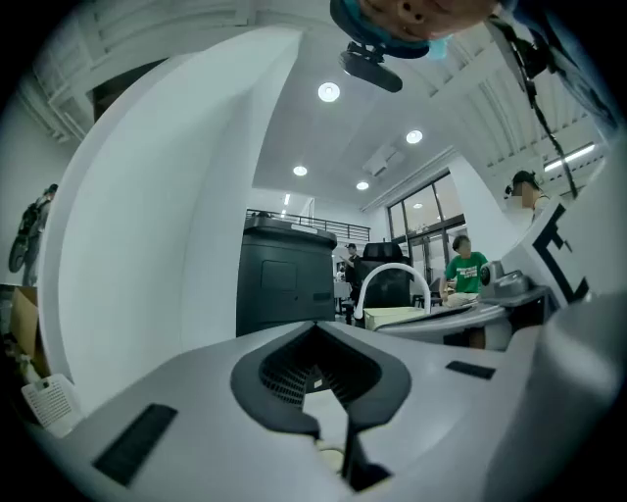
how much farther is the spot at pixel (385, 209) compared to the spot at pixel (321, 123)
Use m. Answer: approximately 2.66 m
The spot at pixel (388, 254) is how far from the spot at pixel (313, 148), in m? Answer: approximately 4.52 m
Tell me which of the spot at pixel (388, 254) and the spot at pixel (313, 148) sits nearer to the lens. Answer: the spot at pixel (388, 254)
